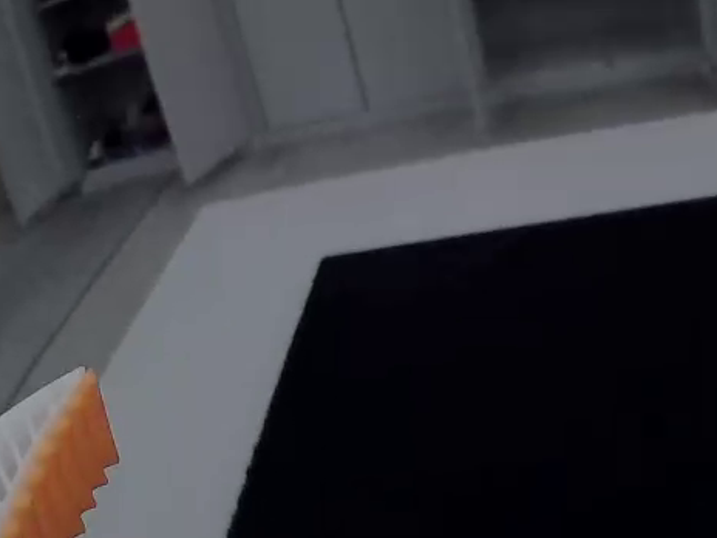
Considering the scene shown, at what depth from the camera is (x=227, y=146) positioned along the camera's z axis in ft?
11.895

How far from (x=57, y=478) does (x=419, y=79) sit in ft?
11.471

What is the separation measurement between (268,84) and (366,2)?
587 mm

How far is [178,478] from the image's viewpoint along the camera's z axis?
0.623 metres

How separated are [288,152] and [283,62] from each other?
39.4 cm

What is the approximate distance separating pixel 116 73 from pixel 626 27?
2489 mm

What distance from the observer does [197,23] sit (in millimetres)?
3383

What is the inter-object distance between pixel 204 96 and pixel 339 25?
638mm

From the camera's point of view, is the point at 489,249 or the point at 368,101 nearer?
the point at 489,249

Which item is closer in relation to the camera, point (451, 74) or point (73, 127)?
point (451, 74)

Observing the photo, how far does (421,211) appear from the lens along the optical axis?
37.19 inches

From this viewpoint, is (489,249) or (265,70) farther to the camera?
(265,70)

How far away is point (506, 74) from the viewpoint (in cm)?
364.3

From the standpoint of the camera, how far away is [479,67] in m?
3.225

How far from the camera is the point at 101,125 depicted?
4.219 metres

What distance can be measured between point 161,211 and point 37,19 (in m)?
1.243

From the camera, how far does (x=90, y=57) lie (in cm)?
380.4

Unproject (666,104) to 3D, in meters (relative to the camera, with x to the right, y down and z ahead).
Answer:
(1.178, -0.636, 3.061)

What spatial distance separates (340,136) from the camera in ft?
12.002

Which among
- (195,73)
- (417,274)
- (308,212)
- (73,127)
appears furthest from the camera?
(73,127)

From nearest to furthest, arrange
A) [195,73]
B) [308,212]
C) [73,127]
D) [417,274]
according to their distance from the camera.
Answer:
[417,274], [308,212], [195,73], [73,127]

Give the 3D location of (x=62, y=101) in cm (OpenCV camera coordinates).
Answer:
(-151.4, -83.1, 396.3)

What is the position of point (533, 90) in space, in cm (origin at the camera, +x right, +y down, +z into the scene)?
(74.3, -76.5, 353.1)
